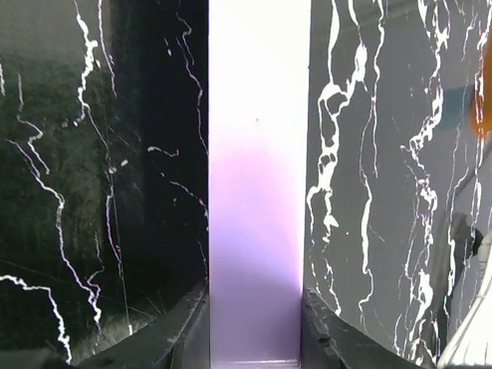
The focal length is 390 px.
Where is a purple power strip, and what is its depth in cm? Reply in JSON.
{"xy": [259, 39], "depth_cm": 11.9}
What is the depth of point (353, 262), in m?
0.247
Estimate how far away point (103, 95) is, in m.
0.133
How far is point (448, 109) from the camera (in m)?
0.312
